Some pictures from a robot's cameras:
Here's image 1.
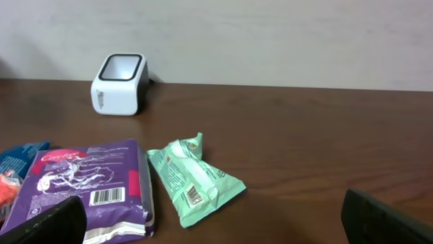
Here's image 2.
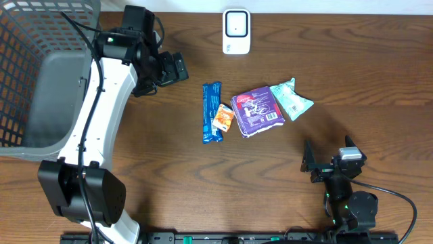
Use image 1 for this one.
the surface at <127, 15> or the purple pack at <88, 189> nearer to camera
The purple pack at <88, 189>
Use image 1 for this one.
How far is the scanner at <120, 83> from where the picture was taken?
18.0 inches
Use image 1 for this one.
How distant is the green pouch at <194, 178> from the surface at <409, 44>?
21.3 inches
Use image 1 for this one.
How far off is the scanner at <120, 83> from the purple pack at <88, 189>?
10.2 inches
